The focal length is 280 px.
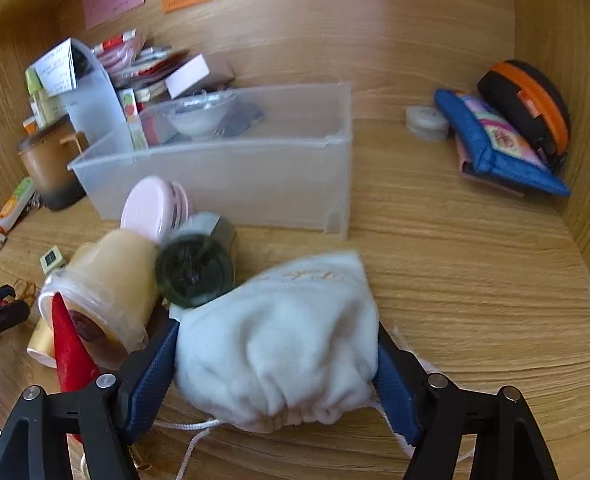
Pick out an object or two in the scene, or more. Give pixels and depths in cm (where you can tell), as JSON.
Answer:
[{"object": "dark green jar", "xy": [196, 269], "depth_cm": 13.0}, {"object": "orange-black case", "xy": [524, 104]}, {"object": "blue pouch", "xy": [501, 146]}, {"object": "white drawstring pouch", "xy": [278, 345], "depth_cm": 8.2}]

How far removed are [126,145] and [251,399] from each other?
12.67 inches

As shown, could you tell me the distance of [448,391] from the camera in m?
0.07

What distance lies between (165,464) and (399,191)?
0.882ft

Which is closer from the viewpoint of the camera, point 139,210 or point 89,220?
point 139,210

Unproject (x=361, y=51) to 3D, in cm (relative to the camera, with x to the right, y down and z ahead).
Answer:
(9.7, -26.1, 32.0)

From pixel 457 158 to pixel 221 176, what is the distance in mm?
277

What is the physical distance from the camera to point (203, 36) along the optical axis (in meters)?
0.33

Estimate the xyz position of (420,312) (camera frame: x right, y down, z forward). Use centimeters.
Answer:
(7.6, 4.2, 15.3)

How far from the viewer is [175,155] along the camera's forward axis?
0.586ft

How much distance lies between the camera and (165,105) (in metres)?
0.31

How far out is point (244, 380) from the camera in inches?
2.98

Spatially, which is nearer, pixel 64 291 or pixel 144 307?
pixel 64 291

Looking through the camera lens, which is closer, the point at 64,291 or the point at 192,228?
the point at 64,291

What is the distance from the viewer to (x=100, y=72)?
0.25 meters

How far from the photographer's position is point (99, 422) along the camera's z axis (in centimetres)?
4.6

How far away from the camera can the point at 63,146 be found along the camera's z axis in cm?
24.6

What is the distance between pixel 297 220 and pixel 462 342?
0.14m
